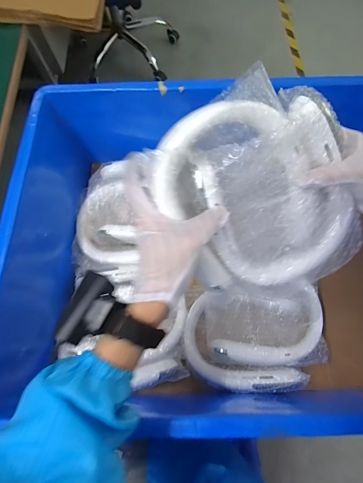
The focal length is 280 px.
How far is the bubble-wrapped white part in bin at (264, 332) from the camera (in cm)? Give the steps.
Endpoints: (182, 344), (326, 344)
Actual size ≈ 26.5 cm
Apparent size = 326 - 182 = 144 px
Distance from the camera = focal length * actual size / apparent size = 280 * 26.5 / 144 = 51.5 cm
